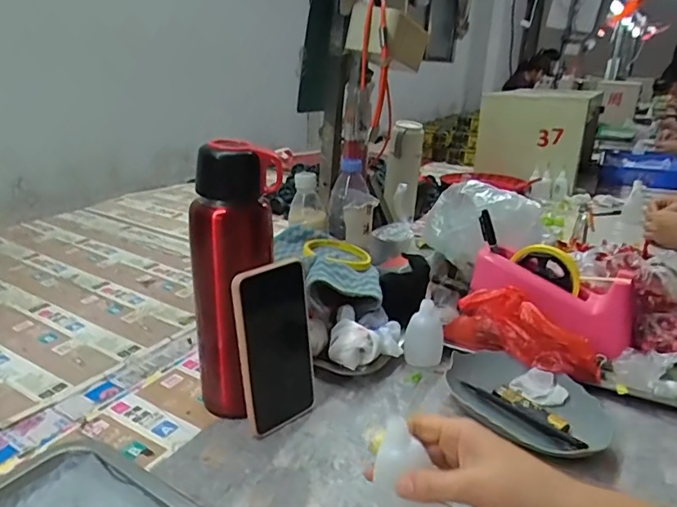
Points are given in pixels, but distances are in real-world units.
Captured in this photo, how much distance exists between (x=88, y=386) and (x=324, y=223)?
388mm

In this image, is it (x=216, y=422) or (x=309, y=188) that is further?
(x=309, y=188)

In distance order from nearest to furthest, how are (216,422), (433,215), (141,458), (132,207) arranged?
(141,458) < (216,422) < (433,215) < (132,207)

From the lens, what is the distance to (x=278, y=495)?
423 millimetres

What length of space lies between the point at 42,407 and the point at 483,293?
488mm

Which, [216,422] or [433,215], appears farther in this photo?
[433,215]

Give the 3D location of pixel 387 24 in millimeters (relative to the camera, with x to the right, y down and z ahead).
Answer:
(69, -323, 721)

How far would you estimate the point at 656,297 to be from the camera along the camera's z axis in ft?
2.036

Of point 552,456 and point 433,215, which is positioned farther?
point 433,215

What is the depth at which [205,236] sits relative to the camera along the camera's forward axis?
0.464 m

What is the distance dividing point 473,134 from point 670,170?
601 mm

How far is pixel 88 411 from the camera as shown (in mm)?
517

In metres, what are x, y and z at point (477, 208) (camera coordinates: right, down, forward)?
(0.184, -0.059, 0.679)

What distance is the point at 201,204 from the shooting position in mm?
452

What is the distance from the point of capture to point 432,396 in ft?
1.826

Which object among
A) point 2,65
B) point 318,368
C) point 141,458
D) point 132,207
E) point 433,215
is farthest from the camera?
point 2,65

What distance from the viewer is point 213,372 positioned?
0.514 meters

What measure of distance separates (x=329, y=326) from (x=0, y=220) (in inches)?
71.93

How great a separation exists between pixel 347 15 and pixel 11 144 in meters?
1.692

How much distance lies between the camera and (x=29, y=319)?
26.68 inches

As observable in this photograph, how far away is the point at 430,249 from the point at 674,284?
31.3 centimetres

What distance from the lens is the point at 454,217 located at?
71.5 cm

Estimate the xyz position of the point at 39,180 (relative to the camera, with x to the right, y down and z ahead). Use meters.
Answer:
(-1.190, -0.291, 2.033)
